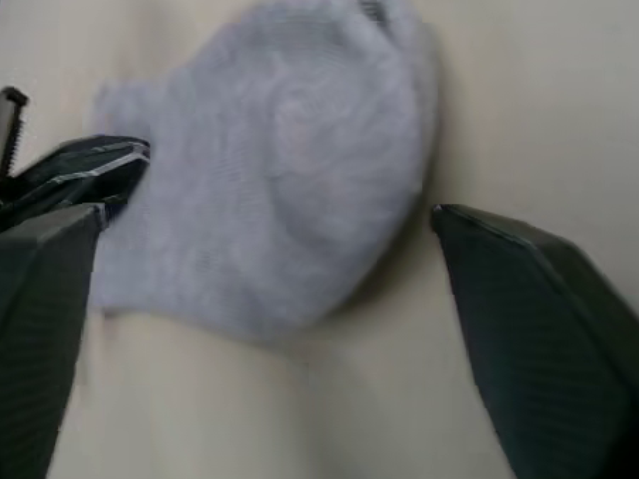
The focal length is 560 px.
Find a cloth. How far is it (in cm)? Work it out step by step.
Location: (289, 135)
Opposite edges: (260, 339), (268, 0)
Size in the image = √((268 − 260)² + (339 − 0)²) = 339 px
True size ≈ 8.7 cm
Distance = focal length × true size / size in the image = 560 × 8.7 / 339 = 14.4 cm
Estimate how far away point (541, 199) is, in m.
0.093
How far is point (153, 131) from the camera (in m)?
0.218
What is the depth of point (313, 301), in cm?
12.2
